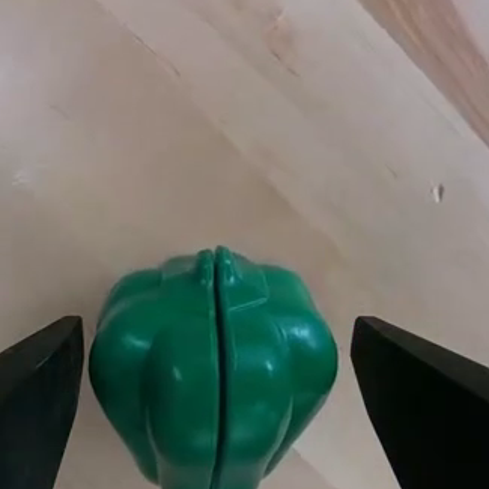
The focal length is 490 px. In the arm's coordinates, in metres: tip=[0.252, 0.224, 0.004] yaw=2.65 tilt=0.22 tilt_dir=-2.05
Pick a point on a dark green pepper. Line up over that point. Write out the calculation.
Dark green pepper: at (212, 376)
Spot straight below the gripper: (228, 341)
Offset right in the image ≈ -0.005 m
Offset up in the image ≈ 0.001 m
Image right, in the arm's axes = (cos(yaw), sin(yaw)) = (cos(2.65), sin(2.65)) = (-0.882, 0.472)
Image up, in the arm's axes = (-sin(yaw), cos(yaw)) = (-0.472, -0.882)
Move = offset right × image right + offset up × image up = -0.005 × (-0.882, 0.472) + 0.001 × (-0.472, -0.882) = (0.004, -0.003) m
Target = tip + move = (0.252, 0.224) + (0.004, -0.003) = (0.256, 0.221) m
Distance to move = √(0.004² + (-0.003)²) = 0.005 m
Lined up before the move (within 0.02 m)? 0.005 < 0.02, so yes
